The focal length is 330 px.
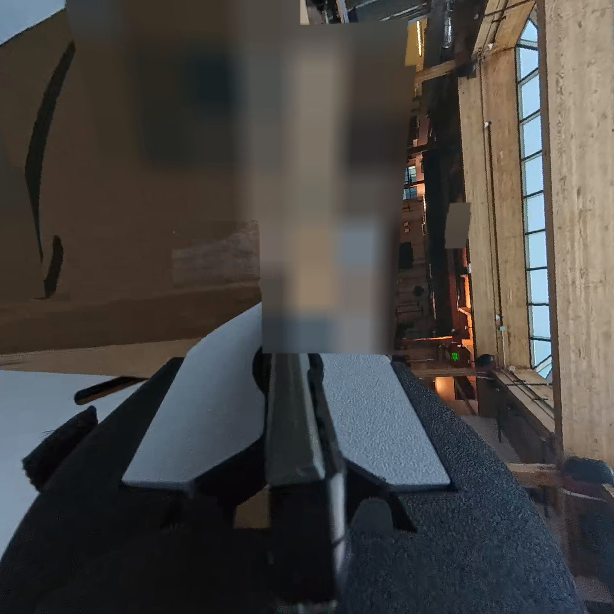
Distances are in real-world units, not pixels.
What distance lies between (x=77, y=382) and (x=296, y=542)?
0.503 metres

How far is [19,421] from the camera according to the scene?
354 millimetres

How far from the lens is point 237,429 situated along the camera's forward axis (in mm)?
70

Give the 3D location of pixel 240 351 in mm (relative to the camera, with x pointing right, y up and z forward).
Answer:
(-20, -14, 96)

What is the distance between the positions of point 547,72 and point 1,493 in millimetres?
5135

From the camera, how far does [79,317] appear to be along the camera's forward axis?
0.202m

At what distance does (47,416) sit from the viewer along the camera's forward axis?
1.262ft

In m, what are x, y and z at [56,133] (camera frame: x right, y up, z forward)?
(-0.190, 0.130, 0.249)

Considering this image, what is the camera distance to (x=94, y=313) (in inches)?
7.81

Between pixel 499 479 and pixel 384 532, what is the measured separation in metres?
0.030

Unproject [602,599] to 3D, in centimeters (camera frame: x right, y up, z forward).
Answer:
(334.0, -332.7, 358.3)

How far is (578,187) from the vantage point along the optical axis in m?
3.700

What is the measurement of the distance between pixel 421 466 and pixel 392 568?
0.023m

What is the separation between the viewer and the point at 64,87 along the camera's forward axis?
25.9 cm

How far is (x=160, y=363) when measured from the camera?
0.871 feet

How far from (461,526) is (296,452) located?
33 mm

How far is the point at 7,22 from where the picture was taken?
411mm

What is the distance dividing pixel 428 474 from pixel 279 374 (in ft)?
0.118
